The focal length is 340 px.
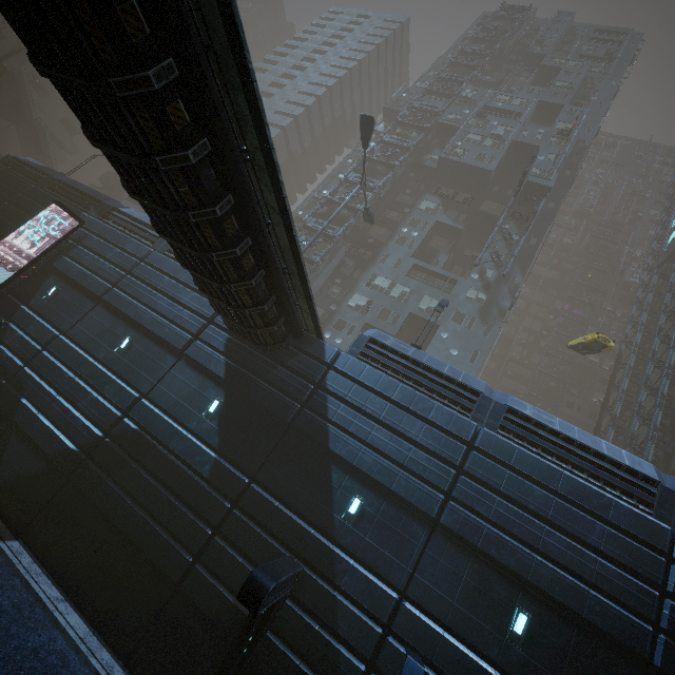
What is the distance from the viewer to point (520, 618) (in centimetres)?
952

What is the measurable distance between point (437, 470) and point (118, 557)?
11106mm

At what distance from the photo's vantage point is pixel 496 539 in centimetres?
1041

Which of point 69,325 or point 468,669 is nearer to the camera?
point 468,669

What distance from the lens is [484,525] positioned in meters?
10.6

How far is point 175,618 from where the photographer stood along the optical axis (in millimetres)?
10367

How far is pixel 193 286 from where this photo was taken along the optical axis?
16.6 meters

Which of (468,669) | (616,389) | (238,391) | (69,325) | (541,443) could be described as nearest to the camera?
(468,669)

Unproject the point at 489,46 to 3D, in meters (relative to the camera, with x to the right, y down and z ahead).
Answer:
(23.27, -44.37, 51.53)

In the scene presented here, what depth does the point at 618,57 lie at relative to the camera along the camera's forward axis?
159 feet

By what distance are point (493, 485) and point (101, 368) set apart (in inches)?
640

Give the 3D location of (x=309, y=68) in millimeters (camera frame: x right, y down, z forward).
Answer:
(-4658, -44912, 56250)

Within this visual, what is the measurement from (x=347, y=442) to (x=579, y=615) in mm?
8018

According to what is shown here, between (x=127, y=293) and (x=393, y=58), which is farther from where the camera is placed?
(x=393, y=58)

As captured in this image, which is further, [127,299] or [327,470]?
[127,299]

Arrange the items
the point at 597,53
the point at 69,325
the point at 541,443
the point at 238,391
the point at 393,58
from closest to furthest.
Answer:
the point at 541,443 → the point at 238,391 → the point at 69,325 → the point at 597,53 → the point at 393,58

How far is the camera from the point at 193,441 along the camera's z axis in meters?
12.8

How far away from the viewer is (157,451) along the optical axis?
501 inches

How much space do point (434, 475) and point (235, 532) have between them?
22.6 feet

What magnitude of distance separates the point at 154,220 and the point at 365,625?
508 inches

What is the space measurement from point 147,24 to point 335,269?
29479 millimetres

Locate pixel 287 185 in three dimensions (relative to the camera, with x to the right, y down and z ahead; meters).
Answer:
(-8.08, -24.58, 54.44)

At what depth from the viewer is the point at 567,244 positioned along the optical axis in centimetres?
6481
